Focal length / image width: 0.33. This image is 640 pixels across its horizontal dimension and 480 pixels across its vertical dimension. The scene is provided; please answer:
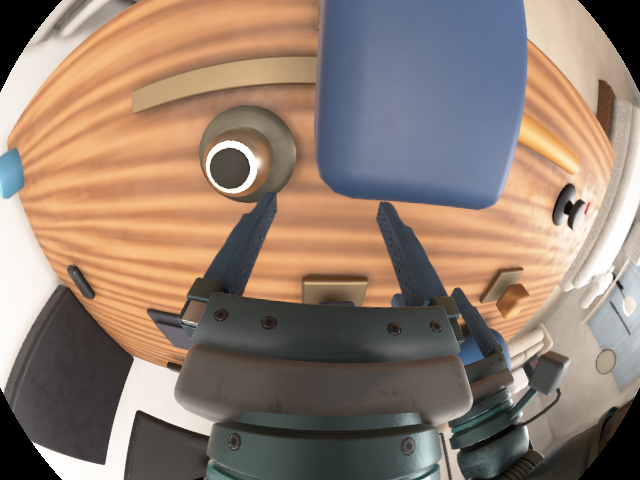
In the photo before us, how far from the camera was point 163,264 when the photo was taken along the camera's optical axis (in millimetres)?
268

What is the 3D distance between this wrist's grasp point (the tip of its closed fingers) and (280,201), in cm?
7.3

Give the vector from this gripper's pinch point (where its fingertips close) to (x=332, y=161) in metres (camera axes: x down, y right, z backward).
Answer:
(0.013, -0.004, 0.130)

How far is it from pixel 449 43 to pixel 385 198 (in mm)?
34

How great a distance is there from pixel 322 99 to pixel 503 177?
0.143 feet

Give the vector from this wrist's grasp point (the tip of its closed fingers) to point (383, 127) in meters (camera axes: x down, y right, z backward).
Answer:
(0.009, 0.004, 0.135)

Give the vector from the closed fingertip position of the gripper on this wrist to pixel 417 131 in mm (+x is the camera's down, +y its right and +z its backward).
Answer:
(9, 11, 135)

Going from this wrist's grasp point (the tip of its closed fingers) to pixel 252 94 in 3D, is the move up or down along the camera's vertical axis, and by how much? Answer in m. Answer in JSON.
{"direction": "up", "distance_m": 0.105}

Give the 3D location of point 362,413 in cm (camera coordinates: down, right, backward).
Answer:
(3.9, 1.0, -3.6)

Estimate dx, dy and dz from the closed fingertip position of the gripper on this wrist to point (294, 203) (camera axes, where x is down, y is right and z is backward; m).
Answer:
(-0.011, -0.033, -0.056)

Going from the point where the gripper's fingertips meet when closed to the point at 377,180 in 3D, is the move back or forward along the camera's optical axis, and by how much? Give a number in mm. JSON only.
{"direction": "back", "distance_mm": 130}

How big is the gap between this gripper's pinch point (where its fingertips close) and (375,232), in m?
0.101

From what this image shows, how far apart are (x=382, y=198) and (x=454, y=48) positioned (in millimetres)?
34

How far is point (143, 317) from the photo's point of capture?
367mm

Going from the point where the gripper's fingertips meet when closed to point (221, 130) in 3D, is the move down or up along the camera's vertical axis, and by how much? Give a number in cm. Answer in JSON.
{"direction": "up", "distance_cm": 7.3}

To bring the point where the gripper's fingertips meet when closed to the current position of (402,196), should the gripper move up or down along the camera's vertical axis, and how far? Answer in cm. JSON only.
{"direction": "down", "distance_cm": 1.8}

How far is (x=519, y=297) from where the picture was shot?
25.3 centimetres

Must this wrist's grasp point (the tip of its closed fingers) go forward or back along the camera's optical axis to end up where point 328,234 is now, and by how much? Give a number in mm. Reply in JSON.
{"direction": "forward", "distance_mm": 80}

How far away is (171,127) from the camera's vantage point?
162 millimetres

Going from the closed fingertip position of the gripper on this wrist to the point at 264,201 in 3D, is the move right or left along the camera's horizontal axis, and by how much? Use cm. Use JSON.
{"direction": "left", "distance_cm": 4.5}
